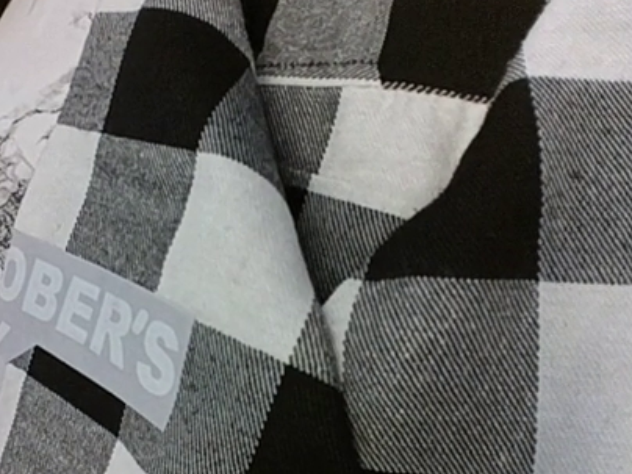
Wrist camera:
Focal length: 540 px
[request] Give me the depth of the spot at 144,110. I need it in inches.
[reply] About 5.0 in
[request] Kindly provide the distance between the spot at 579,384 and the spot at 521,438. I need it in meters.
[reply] About 0.014 m
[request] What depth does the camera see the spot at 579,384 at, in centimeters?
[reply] About 8.4 cm
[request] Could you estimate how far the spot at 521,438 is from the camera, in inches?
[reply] About 3.4 in
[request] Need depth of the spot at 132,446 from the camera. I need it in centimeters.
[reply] About 11.0 cm
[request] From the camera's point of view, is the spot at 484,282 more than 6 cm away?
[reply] Yes
